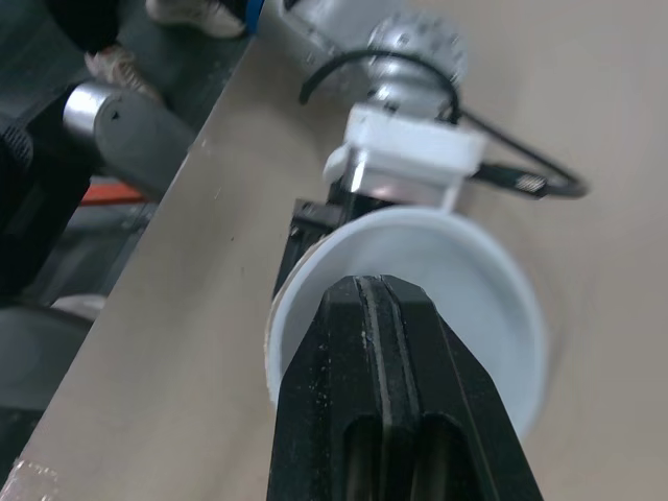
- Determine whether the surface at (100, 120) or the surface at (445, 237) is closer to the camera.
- The surface at (445, 237).
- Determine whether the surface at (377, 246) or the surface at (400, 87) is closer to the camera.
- The surface at (377, 246).
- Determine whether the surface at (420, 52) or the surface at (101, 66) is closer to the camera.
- The surface at (420, 52).
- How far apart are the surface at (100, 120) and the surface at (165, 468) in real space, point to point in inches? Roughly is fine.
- 12 inches.
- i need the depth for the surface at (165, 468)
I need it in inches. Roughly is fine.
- 8 inches.
